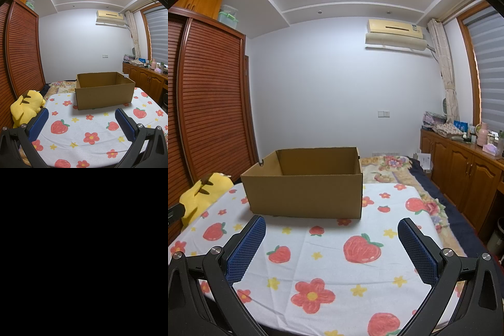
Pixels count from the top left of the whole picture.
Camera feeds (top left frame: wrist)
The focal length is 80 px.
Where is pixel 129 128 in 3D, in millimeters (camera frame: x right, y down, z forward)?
(49, 48, 65)

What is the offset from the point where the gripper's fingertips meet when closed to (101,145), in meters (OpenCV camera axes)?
(0.061, 0.162, 0.067)

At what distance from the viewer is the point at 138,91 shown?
19.64 inches

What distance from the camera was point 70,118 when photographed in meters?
0.333

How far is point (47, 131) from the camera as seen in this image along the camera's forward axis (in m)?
0.256

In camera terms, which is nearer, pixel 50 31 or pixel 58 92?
pixel 58 92

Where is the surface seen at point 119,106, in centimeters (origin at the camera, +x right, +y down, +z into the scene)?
(18.8, 11.8, 37.8)

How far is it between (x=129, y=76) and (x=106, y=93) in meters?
2.043

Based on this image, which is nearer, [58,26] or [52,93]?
[52,93]

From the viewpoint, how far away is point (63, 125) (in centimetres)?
29.4

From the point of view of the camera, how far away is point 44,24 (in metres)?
1.622

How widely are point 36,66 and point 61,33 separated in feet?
4.482

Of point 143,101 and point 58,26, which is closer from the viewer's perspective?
point 143,101

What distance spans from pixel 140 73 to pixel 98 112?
1.698m

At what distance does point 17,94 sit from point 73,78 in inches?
71.43

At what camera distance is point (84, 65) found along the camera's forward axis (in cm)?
222.1

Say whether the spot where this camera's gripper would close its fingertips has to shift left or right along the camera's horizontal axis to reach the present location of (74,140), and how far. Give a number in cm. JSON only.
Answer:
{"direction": "left", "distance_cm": 3.0}

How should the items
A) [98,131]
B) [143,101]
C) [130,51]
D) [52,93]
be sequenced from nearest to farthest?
1. [98,131]
2. [143,101]
3. [52,93]
4. [130,51]

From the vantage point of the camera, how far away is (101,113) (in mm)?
350

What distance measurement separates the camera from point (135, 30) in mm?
1496

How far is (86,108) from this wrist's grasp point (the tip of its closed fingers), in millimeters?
266

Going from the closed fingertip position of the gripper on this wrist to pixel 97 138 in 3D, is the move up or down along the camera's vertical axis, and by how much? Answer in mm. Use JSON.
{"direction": "down", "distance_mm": 151}

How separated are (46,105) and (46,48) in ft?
6.781

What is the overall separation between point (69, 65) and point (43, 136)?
82.68 inches

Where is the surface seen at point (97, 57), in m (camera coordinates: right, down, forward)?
(0.383, -0.743, 2.166)

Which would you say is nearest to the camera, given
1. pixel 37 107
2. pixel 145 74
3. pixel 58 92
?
pixel 37 107

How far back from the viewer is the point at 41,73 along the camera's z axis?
118.1cm
